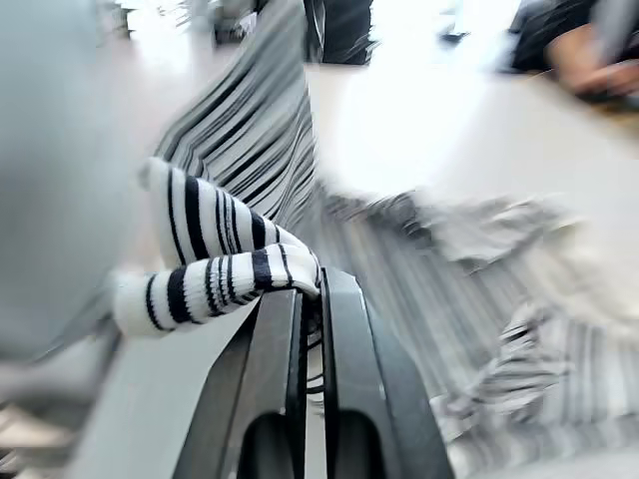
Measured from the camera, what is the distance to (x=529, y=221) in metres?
0.332

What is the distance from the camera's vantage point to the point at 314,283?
78mm

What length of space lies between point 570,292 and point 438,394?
0.563ft

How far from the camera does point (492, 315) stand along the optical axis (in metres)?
0.242

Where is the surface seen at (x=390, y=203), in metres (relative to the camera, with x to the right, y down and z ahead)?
(0.076, -0.055, 0.317)

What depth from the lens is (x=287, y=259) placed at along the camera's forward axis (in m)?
0.079

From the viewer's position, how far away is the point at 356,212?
0.327 m

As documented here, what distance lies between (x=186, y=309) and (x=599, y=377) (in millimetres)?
269

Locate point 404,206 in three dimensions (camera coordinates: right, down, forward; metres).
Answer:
(0.090, -0.051, 0.315)

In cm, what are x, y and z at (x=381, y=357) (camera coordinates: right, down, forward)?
(1.3, 2.0, 6.0)

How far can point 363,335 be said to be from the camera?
0.208ft

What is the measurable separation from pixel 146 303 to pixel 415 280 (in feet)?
0.746

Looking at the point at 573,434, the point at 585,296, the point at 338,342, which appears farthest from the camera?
the point at 585,296

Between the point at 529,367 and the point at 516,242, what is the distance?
144 millimetres

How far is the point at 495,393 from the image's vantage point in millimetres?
194

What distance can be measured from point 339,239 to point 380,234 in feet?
0.143

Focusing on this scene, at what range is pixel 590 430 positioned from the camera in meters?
0.182

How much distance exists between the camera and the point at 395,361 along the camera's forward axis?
6.0cm

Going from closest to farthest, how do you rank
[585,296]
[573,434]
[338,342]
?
[338,342], [573,434], [585,296]

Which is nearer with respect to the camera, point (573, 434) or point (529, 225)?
point (573, 434)

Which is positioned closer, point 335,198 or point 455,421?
point 455,421

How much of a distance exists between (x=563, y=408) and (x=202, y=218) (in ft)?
0.784

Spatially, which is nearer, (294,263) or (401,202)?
(294,263)
